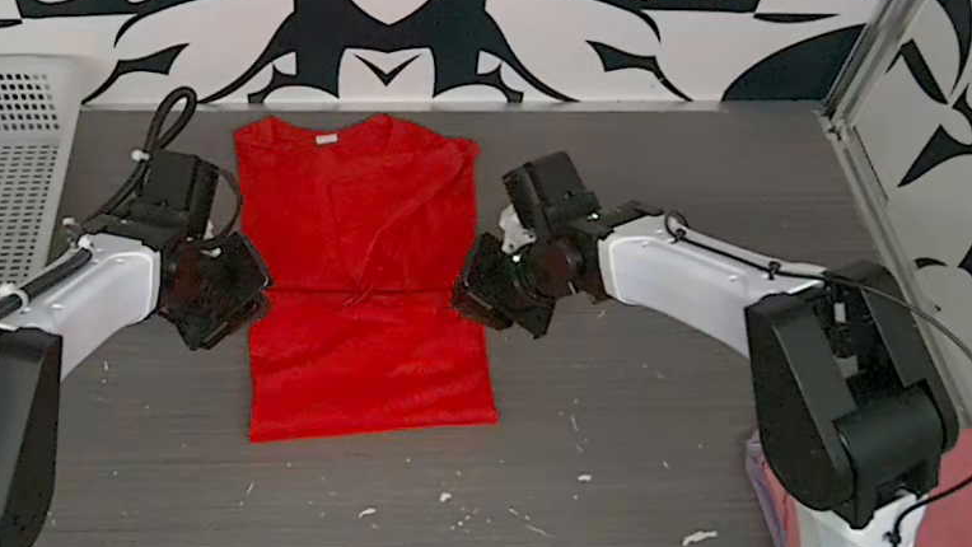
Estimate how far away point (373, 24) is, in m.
1.183
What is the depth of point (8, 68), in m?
1.158
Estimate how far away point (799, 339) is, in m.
0.554
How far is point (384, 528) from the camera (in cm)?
89.1
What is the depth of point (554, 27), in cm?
119.8
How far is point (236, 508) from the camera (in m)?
0.907
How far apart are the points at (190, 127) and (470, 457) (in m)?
0.414
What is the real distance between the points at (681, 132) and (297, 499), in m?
0.710
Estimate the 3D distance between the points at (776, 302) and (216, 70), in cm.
82.5
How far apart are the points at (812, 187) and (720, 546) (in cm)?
51.9
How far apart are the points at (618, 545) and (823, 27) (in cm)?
69.4
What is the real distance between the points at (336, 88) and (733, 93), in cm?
52.1
